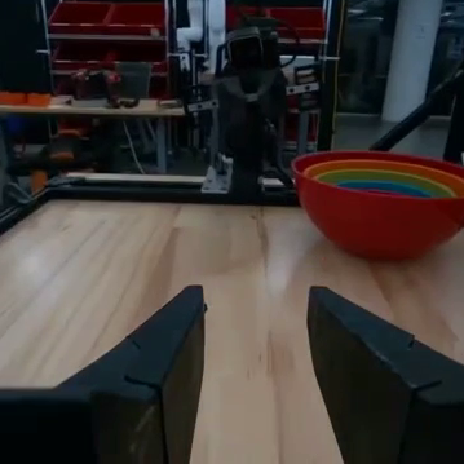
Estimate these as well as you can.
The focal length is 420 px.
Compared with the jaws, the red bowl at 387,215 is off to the right.
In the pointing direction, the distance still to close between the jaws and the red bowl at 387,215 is 0.38 m.
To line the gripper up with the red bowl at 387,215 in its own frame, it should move 0.18 m to the right and 0.09 m down.
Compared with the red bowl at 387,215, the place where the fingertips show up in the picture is lower.
